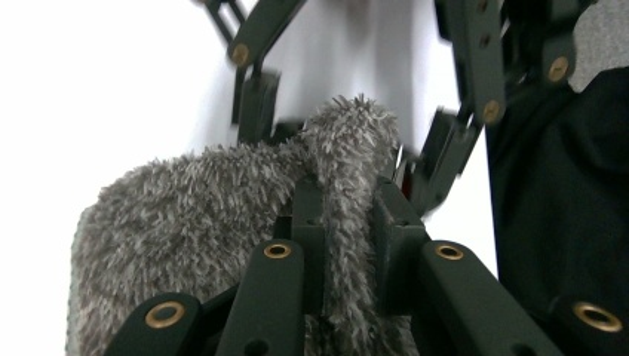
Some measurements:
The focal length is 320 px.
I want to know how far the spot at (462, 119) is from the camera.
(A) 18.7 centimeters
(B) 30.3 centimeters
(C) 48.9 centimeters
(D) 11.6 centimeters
(D)
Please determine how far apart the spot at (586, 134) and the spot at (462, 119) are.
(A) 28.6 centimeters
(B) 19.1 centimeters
(B)
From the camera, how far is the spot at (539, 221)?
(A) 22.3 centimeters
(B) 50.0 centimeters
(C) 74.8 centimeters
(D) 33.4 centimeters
(A)
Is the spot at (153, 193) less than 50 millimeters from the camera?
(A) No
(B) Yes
(A)
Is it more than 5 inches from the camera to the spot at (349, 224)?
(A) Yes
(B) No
(B)
